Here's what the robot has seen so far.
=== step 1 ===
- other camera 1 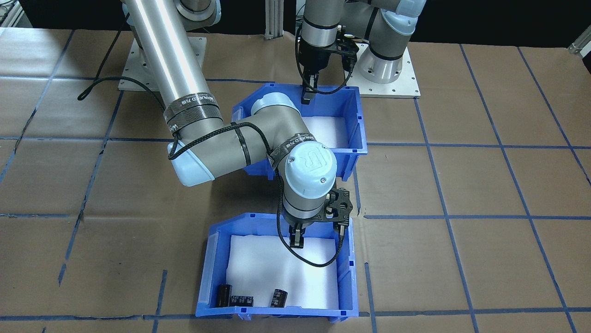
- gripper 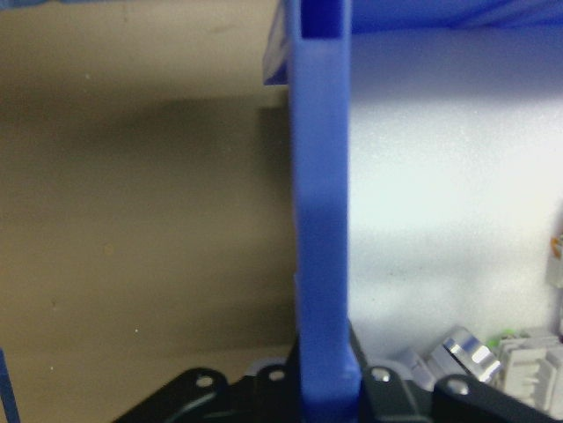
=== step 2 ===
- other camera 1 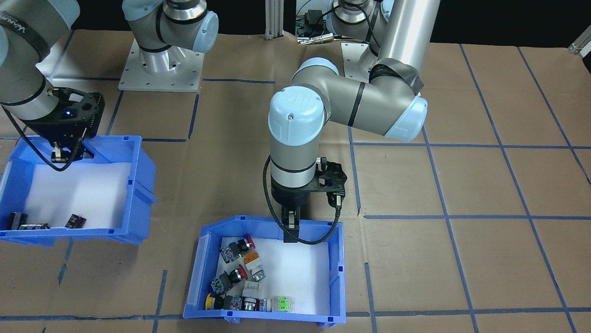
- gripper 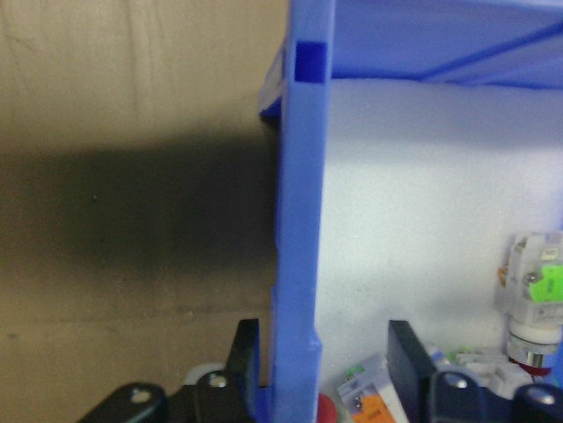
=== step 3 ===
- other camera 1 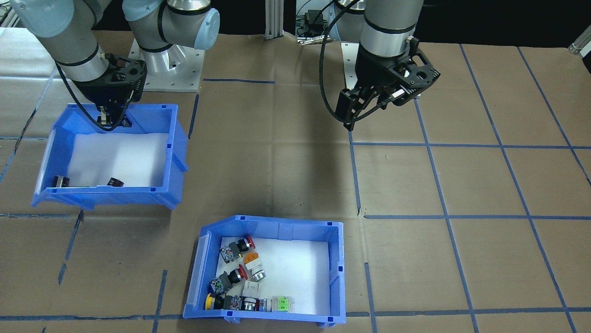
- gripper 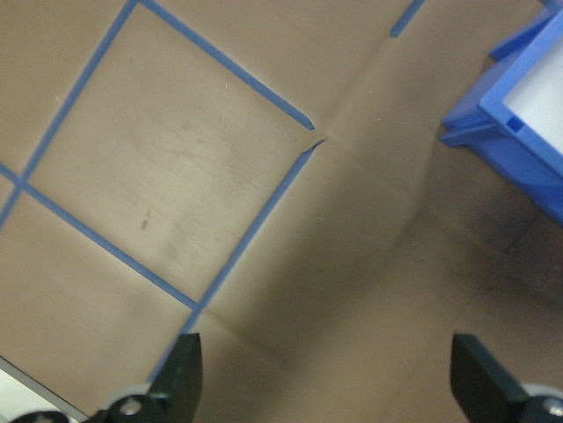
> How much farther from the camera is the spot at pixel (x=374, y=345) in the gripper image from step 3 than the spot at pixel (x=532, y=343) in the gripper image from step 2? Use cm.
20.7 centimetres
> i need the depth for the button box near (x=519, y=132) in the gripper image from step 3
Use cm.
about 28.5 centimetres
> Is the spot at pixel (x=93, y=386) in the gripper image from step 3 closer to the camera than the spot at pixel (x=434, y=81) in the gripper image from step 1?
no
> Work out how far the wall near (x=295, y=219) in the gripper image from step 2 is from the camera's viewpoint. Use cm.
about 11.4 centimetres
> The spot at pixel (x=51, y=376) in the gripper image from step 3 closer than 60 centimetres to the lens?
yes
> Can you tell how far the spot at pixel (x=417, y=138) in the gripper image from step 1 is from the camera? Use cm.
about 22.3 centimetres
